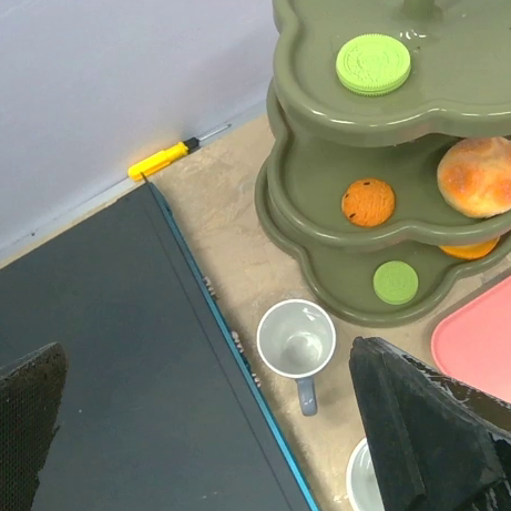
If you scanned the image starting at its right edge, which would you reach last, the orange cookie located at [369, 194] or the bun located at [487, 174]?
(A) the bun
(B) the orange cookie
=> B
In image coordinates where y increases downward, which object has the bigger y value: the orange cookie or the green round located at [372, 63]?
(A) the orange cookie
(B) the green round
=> A
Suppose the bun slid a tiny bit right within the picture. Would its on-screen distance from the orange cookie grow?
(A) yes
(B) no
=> A
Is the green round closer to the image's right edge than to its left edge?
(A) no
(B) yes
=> B
